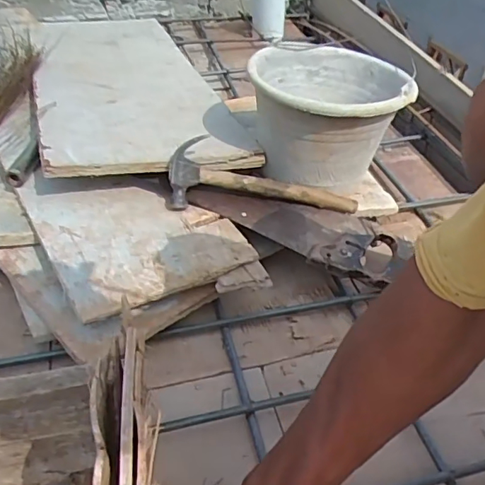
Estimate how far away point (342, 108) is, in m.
0.69
